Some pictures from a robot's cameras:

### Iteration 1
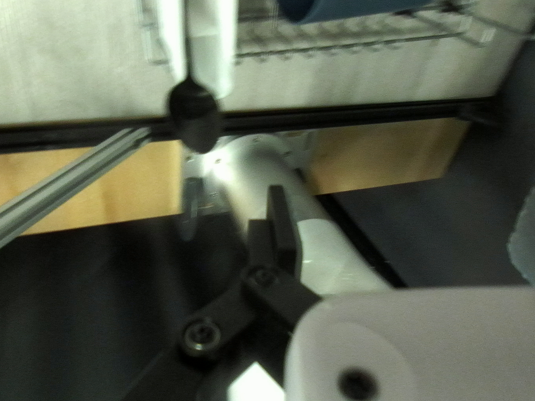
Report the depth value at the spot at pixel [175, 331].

71.8 centimeters.


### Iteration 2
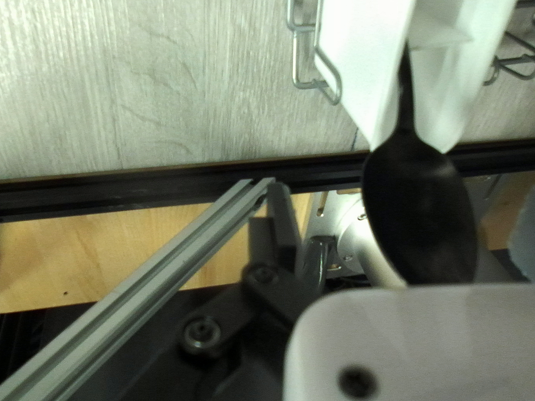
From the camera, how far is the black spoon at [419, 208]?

14.4 centimeters.

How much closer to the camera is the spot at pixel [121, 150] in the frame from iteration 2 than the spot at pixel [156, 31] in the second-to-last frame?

11.0 centimeters.

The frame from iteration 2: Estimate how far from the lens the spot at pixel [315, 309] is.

8.4 centimeters.

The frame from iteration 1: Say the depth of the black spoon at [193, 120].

27.5 centimeters.

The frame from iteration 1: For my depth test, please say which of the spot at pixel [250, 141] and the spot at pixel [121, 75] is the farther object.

The spot at pixel [250, 141].

